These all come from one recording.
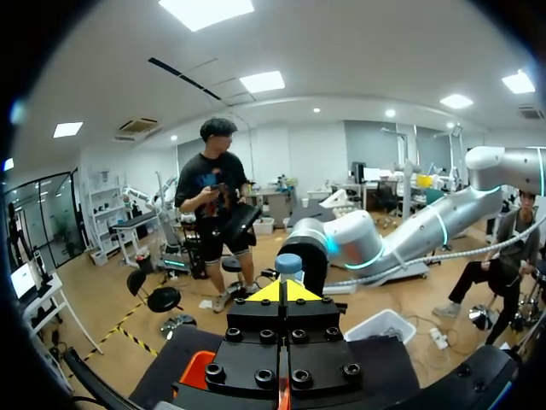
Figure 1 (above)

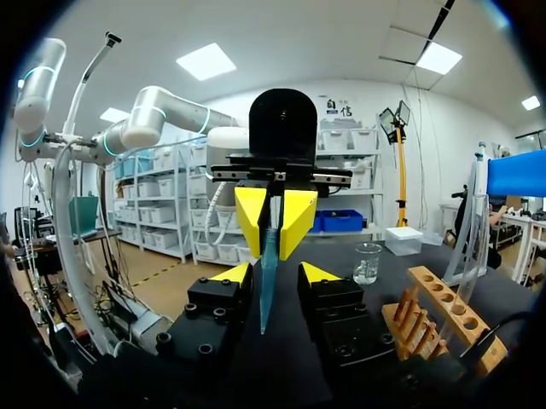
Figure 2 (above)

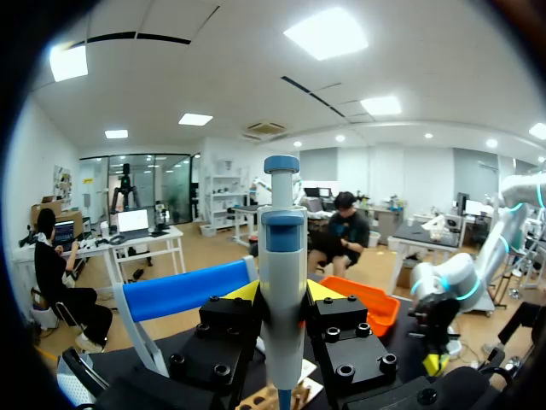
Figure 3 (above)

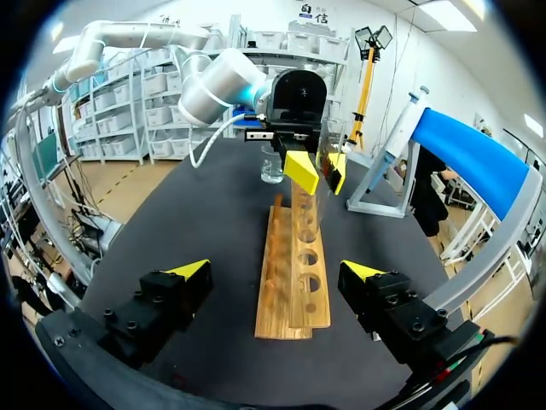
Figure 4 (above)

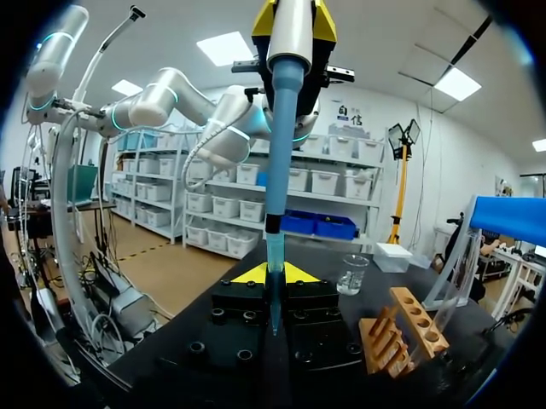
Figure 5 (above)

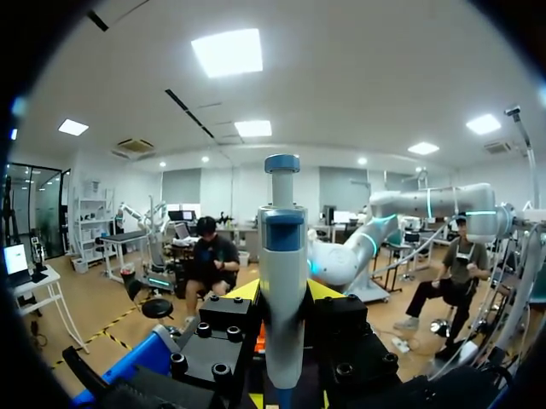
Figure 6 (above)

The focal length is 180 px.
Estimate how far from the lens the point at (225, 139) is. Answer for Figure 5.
0.33 meters.
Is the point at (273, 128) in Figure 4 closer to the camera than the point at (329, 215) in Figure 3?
Yes.
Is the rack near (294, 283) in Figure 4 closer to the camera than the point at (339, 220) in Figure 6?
Yes.
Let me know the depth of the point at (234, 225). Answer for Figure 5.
2.42 meters.
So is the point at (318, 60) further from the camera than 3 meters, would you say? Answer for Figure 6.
No.
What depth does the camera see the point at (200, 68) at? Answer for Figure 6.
1.25 meters.
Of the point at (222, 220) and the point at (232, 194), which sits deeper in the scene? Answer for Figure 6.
The point at (232, 194).
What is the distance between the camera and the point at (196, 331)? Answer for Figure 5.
0.19 meters.
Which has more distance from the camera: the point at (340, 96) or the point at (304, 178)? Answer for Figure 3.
The point at (304, 178).
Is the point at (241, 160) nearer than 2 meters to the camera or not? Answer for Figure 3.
No.
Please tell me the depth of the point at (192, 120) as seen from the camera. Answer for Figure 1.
3.12 meters.
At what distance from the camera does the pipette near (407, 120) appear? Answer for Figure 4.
0.22 meters.
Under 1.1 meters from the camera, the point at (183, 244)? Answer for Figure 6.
No.
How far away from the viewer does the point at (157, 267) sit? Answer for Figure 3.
2.27 meters.
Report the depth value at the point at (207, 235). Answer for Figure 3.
4.06 meters.
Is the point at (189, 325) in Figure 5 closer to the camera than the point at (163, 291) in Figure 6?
Yes.
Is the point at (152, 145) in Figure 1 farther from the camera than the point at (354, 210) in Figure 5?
Yes.
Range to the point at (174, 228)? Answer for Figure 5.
2.30 meters.
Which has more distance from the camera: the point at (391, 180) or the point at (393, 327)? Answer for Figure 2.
The point at (391, 180).
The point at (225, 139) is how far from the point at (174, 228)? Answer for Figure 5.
2.47 meters.
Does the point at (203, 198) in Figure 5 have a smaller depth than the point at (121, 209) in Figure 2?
Yes.
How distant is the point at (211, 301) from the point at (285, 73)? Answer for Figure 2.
2.74 meters.
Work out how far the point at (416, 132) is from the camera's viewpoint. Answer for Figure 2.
1.90 meters.
